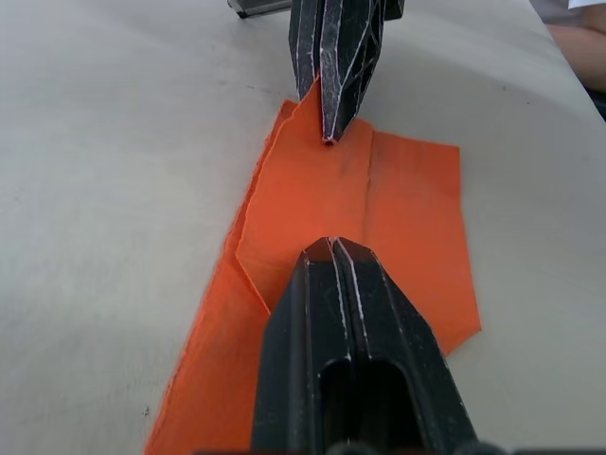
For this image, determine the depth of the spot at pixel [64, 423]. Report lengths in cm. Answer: About 7.1 cm.
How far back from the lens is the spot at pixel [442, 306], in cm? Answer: About 10.3 cm.
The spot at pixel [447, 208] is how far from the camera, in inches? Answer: About 5.1 in.
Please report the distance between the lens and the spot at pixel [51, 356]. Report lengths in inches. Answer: About 3.0 in.
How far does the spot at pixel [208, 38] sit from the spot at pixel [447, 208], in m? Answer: About 0.127 m.
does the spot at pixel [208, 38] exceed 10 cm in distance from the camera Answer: Yes.
